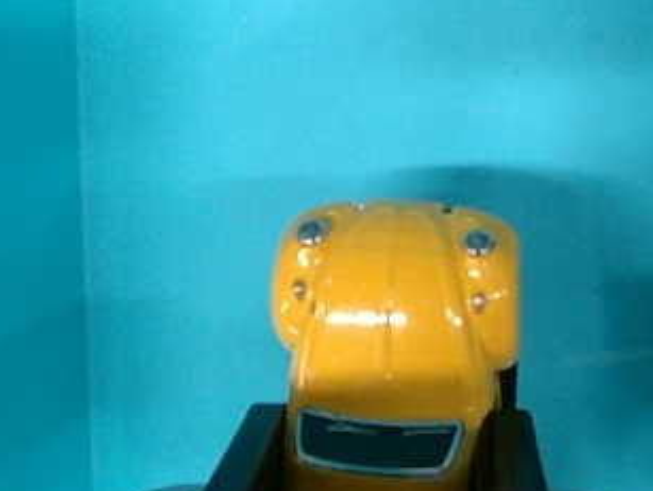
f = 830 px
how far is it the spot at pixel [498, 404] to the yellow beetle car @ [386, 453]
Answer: 0.027 metres.
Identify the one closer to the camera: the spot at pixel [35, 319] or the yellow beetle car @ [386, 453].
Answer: The yellow beetle car @ [386, 453].
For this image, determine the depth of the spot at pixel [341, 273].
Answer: 0.155 metres.
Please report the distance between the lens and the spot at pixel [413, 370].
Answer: 0.151 metres.
